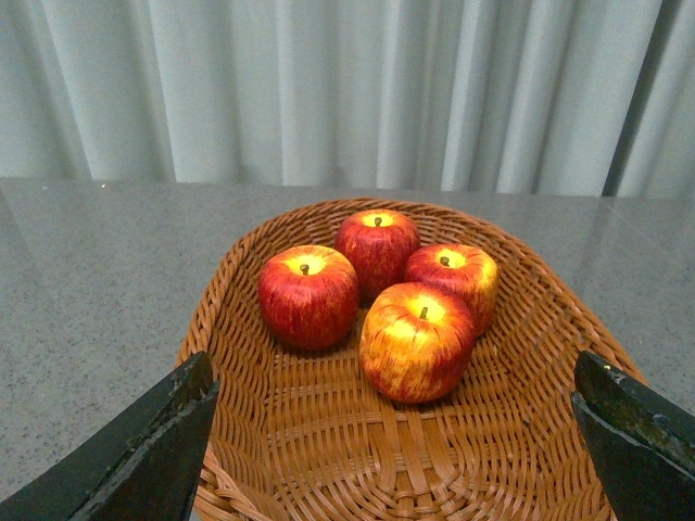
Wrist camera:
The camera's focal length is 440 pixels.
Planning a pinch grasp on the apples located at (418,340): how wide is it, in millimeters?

66 millimeters.

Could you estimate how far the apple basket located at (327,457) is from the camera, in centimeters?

23.8 centimeters.

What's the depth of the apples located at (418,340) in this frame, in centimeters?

24.2 centimeters.

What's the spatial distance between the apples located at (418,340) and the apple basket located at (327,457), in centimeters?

8.2 centimeters.

